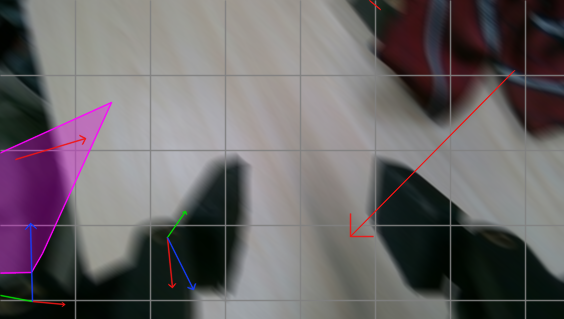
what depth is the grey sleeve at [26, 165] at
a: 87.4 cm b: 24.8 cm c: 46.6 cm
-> b: 24.8 cm
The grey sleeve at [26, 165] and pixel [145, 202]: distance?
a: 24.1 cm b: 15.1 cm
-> b: 15.1 cm
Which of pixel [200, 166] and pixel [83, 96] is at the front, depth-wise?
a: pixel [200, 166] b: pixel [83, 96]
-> a: pixel [200, 166]
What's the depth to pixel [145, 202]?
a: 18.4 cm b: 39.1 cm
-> a: 18.4 cm
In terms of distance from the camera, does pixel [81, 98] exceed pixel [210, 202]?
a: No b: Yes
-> b: Yes
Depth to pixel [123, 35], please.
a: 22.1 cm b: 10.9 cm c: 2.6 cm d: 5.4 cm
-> a: 22.1 cm
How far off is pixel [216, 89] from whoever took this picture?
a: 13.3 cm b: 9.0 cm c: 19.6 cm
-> c: 19.6 cm
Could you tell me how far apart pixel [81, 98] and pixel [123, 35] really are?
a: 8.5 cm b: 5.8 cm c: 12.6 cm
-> b: 5.8 cm
